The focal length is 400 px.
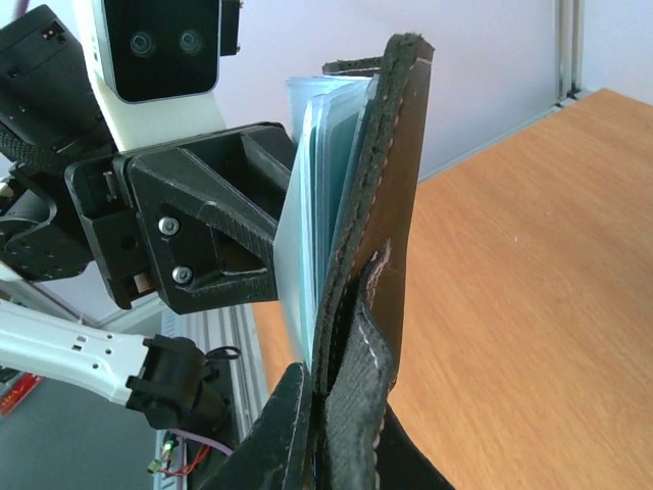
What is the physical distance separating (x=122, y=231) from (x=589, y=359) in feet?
1.47

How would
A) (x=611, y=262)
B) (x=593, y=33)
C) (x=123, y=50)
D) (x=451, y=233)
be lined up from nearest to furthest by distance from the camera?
(x=123, y=50), (x=611, y=262), (x=451, y=233), (x=593, y=33)

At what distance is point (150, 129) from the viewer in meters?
0.16

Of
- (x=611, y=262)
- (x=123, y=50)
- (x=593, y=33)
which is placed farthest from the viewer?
(x=593, y=33)

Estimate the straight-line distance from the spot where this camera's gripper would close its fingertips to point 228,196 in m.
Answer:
0.07

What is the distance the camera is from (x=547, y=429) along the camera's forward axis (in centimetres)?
38.1

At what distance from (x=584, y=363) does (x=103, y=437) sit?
2.089ft

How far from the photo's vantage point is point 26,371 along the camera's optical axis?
398mm

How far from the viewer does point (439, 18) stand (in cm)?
61.1

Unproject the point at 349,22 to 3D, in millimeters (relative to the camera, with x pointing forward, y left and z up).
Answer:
(580, -38, 319)

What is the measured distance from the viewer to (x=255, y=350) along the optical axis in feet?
1.93

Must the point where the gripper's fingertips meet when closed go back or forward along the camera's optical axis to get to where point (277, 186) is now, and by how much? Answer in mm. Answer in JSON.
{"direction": "forward", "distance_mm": 73}

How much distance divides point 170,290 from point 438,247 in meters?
0.48

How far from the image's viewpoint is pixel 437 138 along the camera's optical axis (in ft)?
2.42

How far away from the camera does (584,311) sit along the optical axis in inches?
17.39

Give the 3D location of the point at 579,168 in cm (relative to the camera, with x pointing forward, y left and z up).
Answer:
(58.2, -37.4, 10.7)

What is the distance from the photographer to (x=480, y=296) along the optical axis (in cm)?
50.5

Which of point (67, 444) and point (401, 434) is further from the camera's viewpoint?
point (67, 444)

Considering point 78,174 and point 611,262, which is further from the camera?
point 611,262

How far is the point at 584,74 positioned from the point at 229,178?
2.587 ft

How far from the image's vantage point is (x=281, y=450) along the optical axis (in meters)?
0.06

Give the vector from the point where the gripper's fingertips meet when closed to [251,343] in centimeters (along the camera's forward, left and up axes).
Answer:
(50.5, 10.9, -11.8)

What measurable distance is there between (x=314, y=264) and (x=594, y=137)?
0.70 m

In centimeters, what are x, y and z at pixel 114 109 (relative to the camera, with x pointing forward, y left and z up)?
(15.2, 8.0, 5.1)

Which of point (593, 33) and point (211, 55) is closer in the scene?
point (211, 55)

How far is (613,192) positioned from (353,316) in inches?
23.94

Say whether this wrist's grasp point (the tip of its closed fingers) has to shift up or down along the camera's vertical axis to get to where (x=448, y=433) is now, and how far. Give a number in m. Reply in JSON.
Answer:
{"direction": "down", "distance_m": 0.164}
